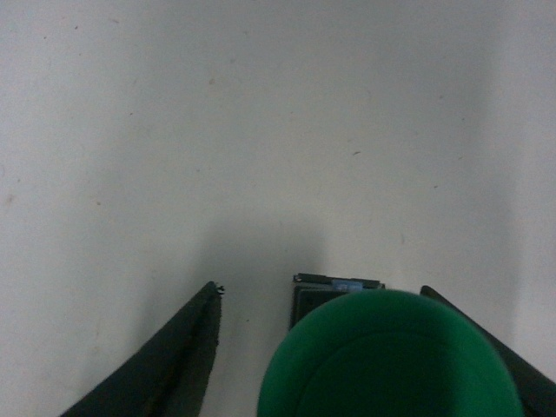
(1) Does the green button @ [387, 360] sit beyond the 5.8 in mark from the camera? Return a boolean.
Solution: false
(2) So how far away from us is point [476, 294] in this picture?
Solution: about 4.8 in
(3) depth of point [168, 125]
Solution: about 5.4 in
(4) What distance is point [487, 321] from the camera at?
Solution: about 4.7 in
